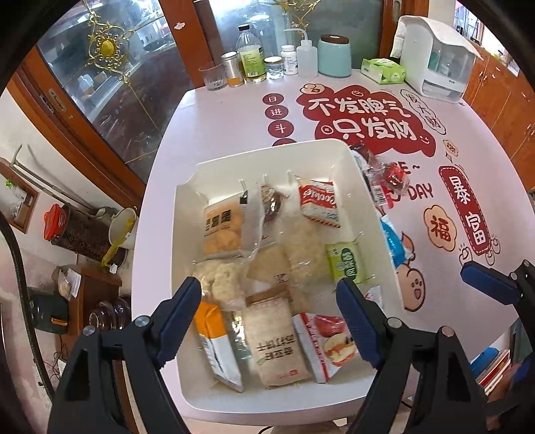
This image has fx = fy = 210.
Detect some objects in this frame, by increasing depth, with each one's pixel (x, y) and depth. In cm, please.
1. red and white snack package: [327, 342], 19.3 cm
2. beige cracker package: [271, 337], 21.5 cm
3. clear bag of cookies: [220, 280], 22.5 cm
4. clear bag of cookies: [301, 243], 24.2 cm
5. white plastic bin: [359, 220], 25.5 cm
6. green snack package: [344, 259], 25.9 cm
7. red and white snack package: [318, 203], 28.5 cm
8. green tissue pack: [382, 71], 41.6 cm
9. white squeeze bottle: [307, 55], 43.2 cm
10. drinking glass: [214, 76], 49.1 cm
11. white plastic bin: [119, 221], 110.5 cm

